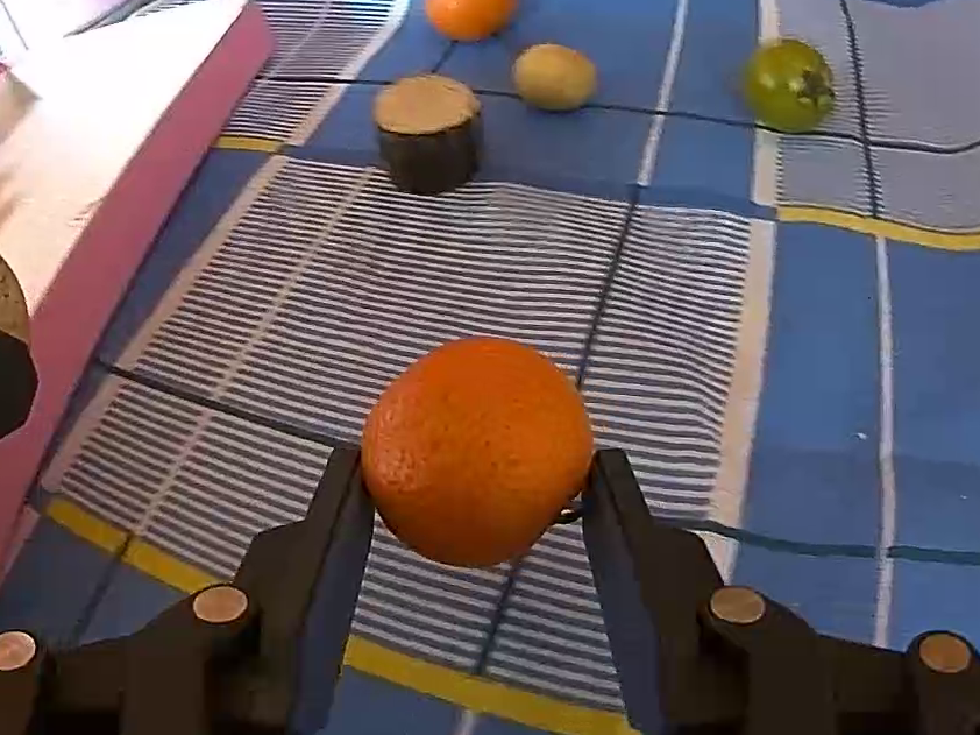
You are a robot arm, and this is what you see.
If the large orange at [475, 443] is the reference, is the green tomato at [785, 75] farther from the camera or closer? farther
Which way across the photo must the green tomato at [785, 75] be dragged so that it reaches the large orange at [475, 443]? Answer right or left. left
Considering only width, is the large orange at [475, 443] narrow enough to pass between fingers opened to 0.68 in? no
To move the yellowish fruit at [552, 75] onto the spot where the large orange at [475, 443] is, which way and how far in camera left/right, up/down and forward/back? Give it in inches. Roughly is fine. left by 1 in, down by 4 in and back by 6 in
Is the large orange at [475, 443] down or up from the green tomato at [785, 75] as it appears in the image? down
